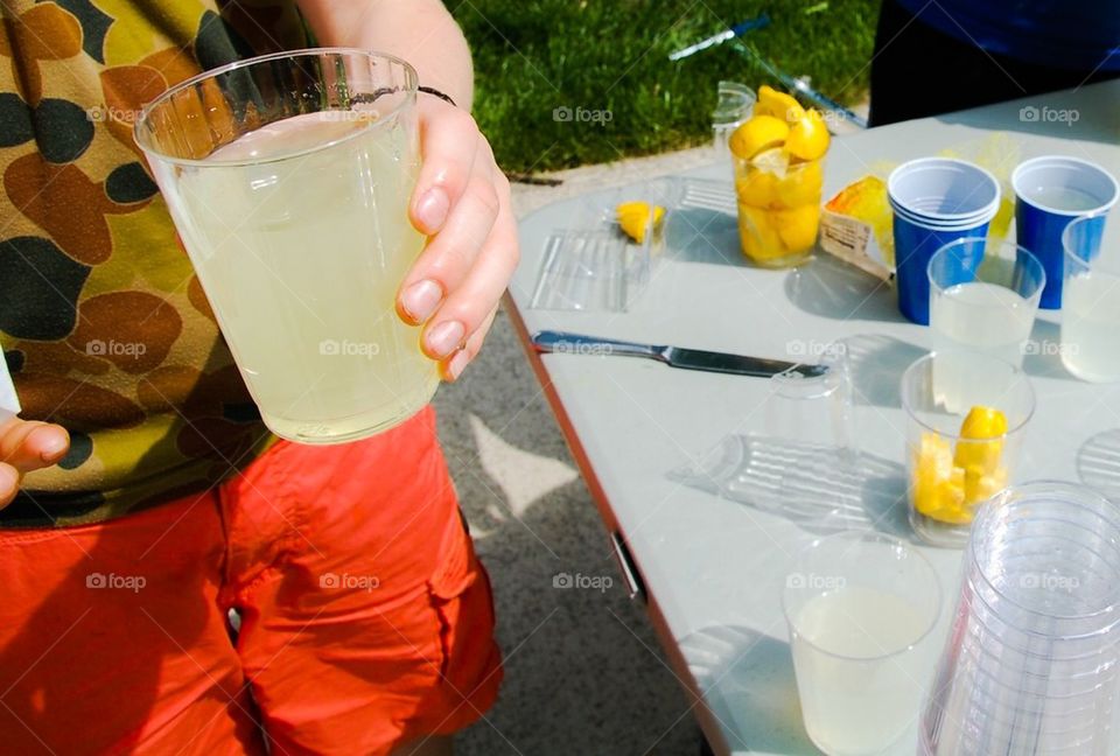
Prompt: I need to know which is nearer the camera, the spot at <44, 302> or the metal knife blade seen at <671, 355>.
Response: the spot at <44, 302>

Prompt: Given the spot at <394, 209> and the glass jar of lemon slices seen at <779, 180>, return the one closer to the camera.
Response: the spot at <394, 209>

Prompt: please estimate depth for the spot at <860, 593>
[centimetres]
Response: 92.7 cm

